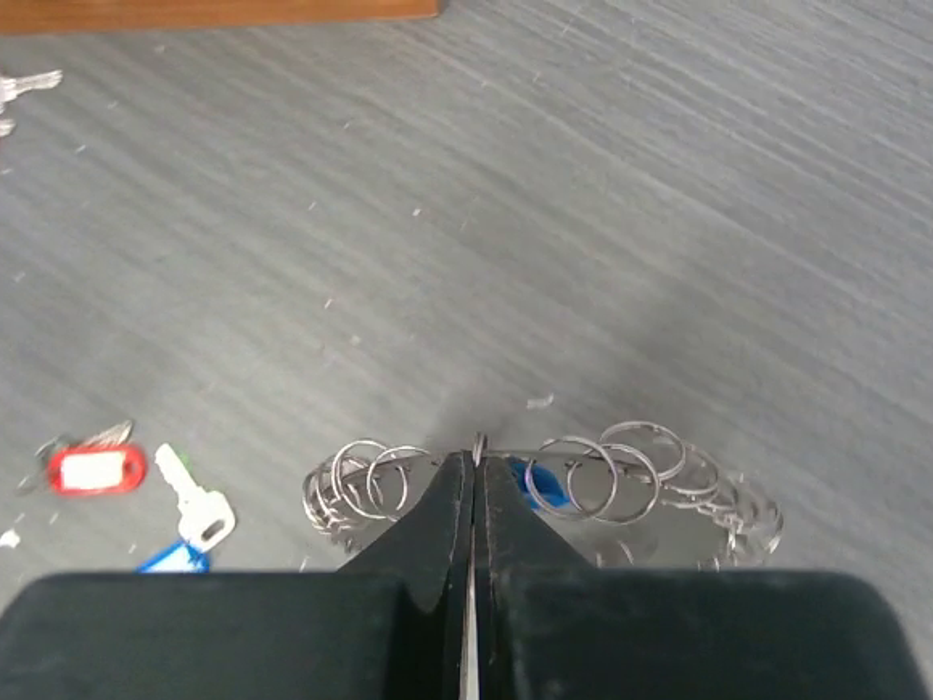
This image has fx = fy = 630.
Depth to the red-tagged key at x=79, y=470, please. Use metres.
0.305 m, roughly.
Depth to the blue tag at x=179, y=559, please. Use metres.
0.298 m, roughly.
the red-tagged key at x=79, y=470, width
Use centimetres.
I'd estimate 2.3 cm.
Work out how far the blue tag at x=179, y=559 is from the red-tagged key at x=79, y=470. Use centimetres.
~6.7 cm
